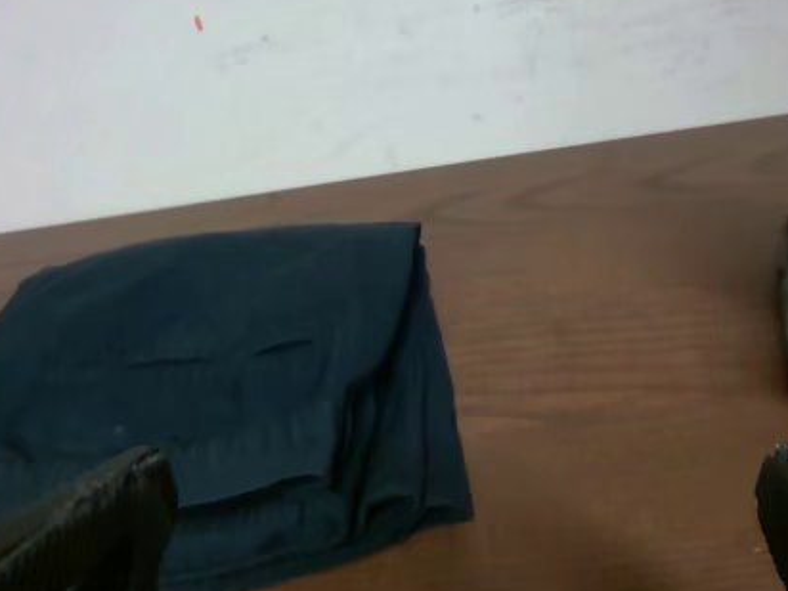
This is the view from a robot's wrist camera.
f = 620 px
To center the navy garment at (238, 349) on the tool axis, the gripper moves 11.9 cm left and 11.1 cm down.
